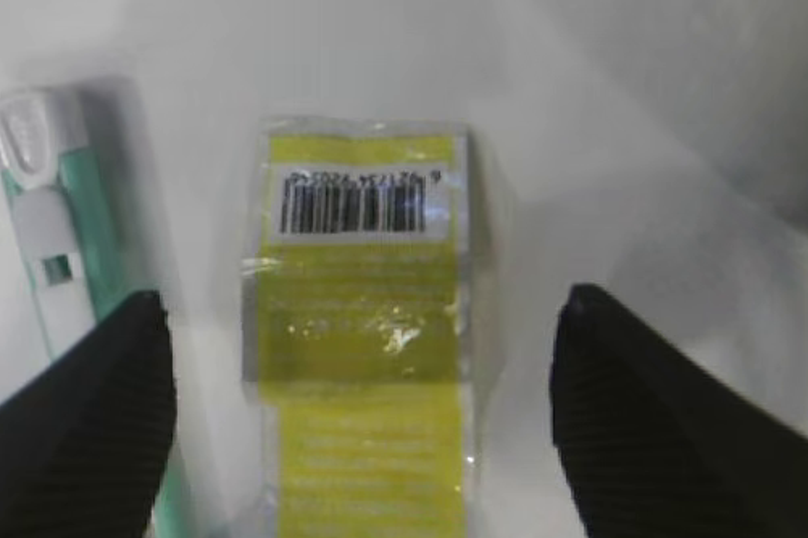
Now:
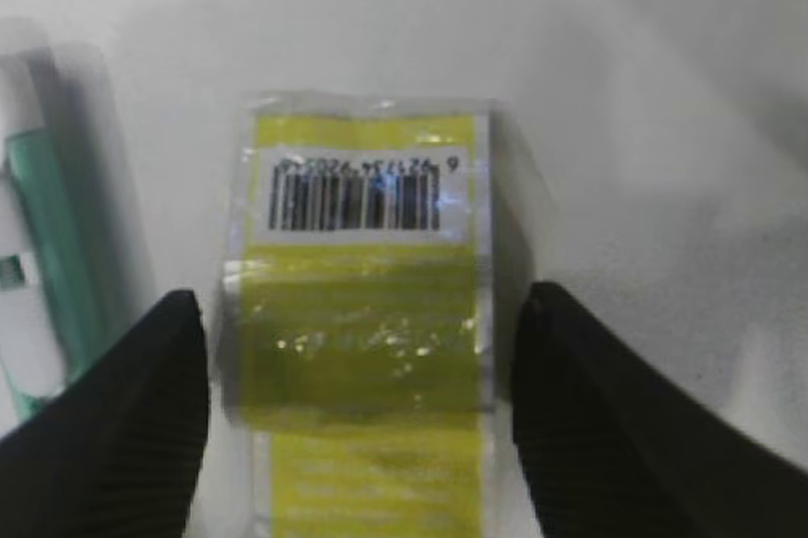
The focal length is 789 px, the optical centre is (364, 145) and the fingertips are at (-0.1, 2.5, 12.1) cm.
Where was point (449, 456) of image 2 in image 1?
[433, 426]
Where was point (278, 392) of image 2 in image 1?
[287, 371]
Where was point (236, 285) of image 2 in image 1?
[252, 279]
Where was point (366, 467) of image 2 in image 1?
[362, 439]
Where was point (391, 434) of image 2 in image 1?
[383, 407]
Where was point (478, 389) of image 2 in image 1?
[458, 365]
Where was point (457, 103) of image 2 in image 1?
[439, 126]
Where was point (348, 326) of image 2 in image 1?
[347, 313]
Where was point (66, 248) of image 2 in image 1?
[105, 249]
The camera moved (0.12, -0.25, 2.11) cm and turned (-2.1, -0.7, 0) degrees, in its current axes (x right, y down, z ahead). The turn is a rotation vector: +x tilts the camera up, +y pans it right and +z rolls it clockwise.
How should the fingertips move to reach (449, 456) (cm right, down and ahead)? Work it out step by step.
Same point in image 1: (433, 426)
Lens distortion: small
With the camera's turn undone = (433, 426) rotated by (2.1, 0.7, 0) degrees = (442, 394)
Parallax in y = 394 - 456 = -62 px
Pixels from centre = 394 - 145 = 249 px
Depth = (focal length × move down - pixels from centre × move ahead) / parallax = (789 × (-0.25) - 249 × 2.11) / (-62) = (-197.25 - 525.39) / (-62) = -722.64 / (-62) = 11.7 cm
Right of the camera = (x - centre x) × depth / focal length = (449 - 364) × 11.7 / 789 = 1.3 cm
Down from the camera = (y - centre y) × depth / focal length = (456 - 145) × 11.7 / 789 = 4.6 cm
Offset = (right, down, depth) - fingertips = (1.3, 4.6, 11.7) - (-0.1, 2.5, 12.1) = (1.4, 2.1, -0.4) cm
Would the fingertips close on that exact spot? maybe
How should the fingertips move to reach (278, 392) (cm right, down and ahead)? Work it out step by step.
Same point in image 1: (287, 371)
Lens distortion: small
With the camera's turn undone = (287, 371) rotated by (2.1, 0.7, 0) degrees = (297, 340)
Parallax in y = 340 - 392 = -52 px
Pixels from centre = 340 - 145 = 195 px
Depth = (focal length × move down - pixels from centre × move ahead) / parallax = (789 × (-0.25) - 195 × 2.11) / (-52) = (-197.25 - 411.45) / (-52) = -608.7 / (-52) = 11.7 cm
Right of the camera = (x - centre x) × depth / focal length = (278 - 364) × 11.7 / 789 = -1.3 cm
Down from the camera = (y - centre y) × depth / focal length = (392 - 145) × 11.7 / 789 = 3.7 cm
Offset = (right, down, depth) - fingertips = (-1.3, 3.7, 11.7) - (-0.1, 2.5, 12.1) = (-1.2, 1.2, -0.4) cm
Would the fingertips close on that exact spot? yes
